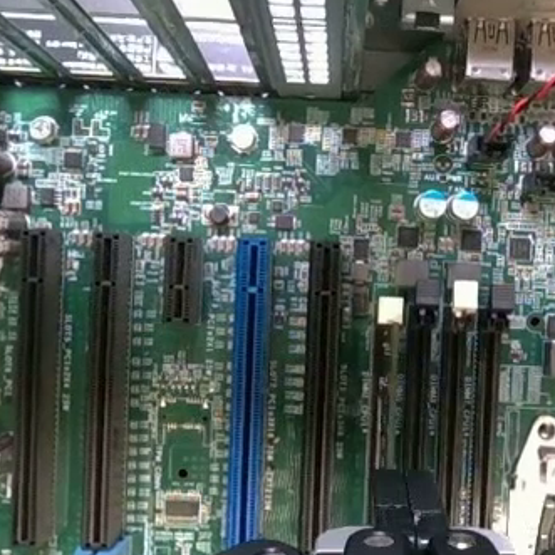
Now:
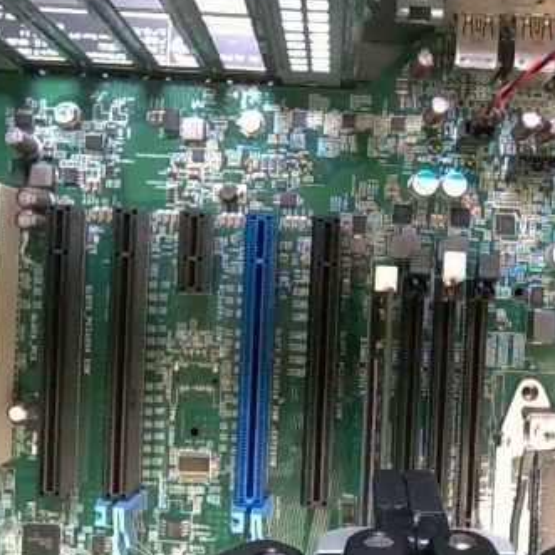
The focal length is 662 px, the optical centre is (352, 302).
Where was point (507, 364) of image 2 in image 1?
[521, 400]
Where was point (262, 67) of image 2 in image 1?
[255, 78]
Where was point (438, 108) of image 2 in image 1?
[447, 122]
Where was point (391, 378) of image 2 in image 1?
[396, 415]
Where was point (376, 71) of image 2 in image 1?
[379, 81]
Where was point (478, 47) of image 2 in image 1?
[491, 56]
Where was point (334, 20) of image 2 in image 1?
[332, 28]
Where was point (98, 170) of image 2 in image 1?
[77, 190]
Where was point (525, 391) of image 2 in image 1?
[541, 429]
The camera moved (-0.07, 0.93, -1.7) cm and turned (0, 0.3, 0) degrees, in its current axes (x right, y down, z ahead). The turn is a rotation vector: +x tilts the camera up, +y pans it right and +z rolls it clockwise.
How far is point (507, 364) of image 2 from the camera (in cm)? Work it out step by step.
Same point in image 1: (521, 400)
Lens distortion: small
With the camera's turn undone = (521, 400) rotated by (0, -0.3, 0) degrees = (517, 400)
Shift in y = 400 - 364 = 36 px
Pixels from centre = 400 - 302 = 98 px
Depth = (focal length * move down - pixels from centre * move ahead) / shift = (662 * 0.93 - 98 * (-1.7)) / 36 = (615.66 - (-166.6)) / 36 = 782.26 / 36 = 21.7 cm
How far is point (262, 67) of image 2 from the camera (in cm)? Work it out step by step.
Same point in image 1: (255, 78)
Lens distortion: small
With the camera's turn undone = (255, 78) rotated by (0, -0.3, 0) degrees = (251, 78)
Shift in x = 251 - 262 = -11 px
Pixels from centre = 251 - 352 = -101 px
Depth = (focal length * move right - pixels from centre * move ahead) / shift = (662 * (-0.07) - (-101) * (-1.7)) / (-11) = (-46.34 - 171.7) / (-11) = -218.04 / (-11) = 19.8 cm
